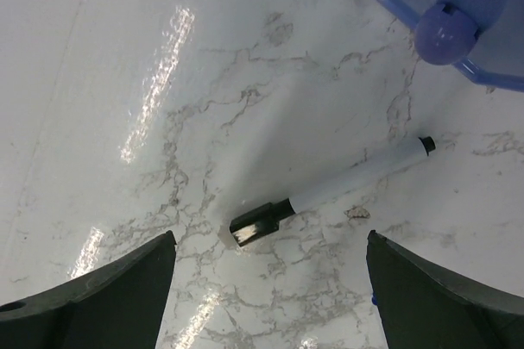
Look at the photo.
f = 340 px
Operator: Left of the end effector or right of it, where's the blue bin at x=492, y=33?
Robot: right
